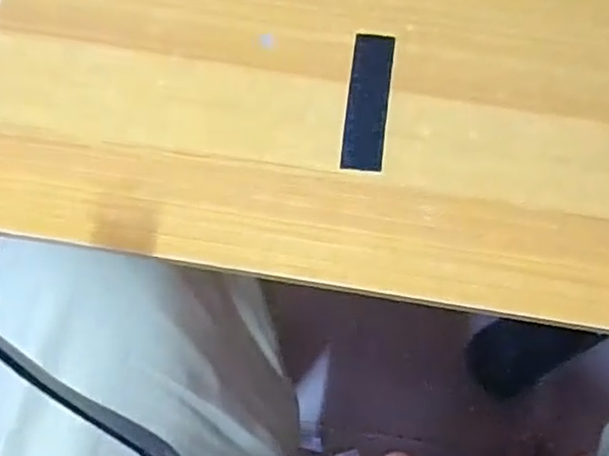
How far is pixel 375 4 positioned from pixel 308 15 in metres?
0.034

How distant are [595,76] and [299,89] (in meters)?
0.146

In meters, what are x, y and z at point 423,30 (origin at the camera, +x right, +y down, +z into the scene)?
(0.058, -0.097, 0.327)

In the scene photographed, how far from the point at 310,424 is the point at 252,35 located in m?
0.552

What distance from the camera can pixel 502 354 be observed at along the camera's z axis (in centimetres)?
76.8

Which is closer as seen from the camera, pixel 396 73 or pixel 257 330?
pixel 396 73

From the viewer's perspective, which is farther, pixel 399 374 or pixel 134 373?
pixel 399 374

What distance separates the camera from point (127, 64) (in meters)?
0.331

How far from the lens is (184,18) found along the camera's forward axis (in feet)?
1.102

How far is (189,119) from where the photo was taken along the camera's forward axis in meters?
0.325

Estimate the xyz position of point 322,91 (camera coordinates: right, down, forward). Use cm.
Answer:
(0.9, -6.6, 32.2)

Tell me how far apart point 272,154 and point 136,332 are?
0.112m

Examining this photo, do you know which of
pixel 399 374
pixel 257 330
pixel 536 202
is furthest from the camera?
pixel 399 374

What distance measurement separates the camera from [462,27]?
329mm

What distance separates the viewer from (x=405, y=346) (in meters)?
0.802

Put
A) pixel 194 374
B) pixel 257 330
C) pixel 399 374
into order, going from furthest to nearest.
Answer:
1. pixel 399 374
2. pixel 257 330
3. pixel 194 374

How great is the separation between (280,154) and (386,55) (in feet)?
0.232

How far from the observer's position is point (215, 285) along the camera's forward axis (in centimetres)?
36.6

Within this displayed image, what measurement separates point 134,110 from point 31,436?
0.533ft

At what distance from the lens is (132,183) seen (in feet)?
1.047

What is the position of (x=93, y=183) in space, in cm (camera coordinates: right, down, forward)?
(-9.9, -2.1, 31.8)

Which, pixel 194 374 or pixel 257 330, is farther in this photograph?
pixel 257 330

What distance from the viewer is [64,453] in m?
0.310
